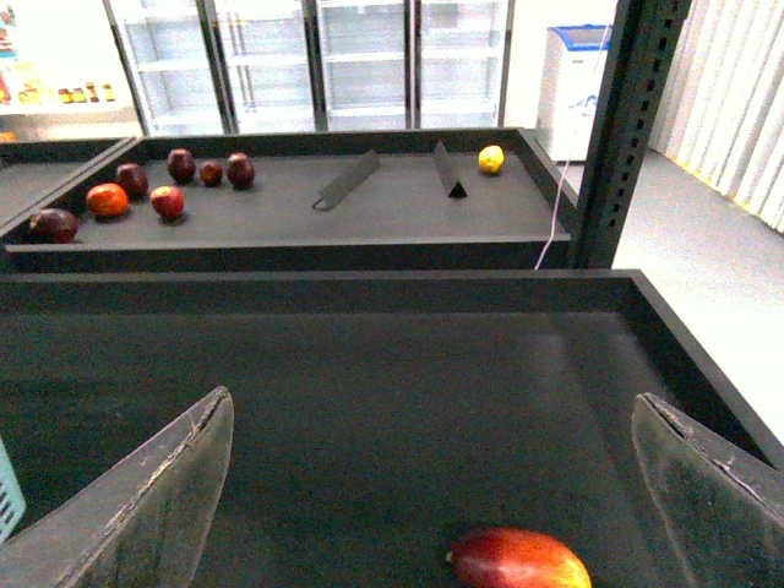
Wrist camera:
Distance, please: fingertips to the larger red-orange oval fruit at (491, 556). In mm, please.
approximately 416 mm

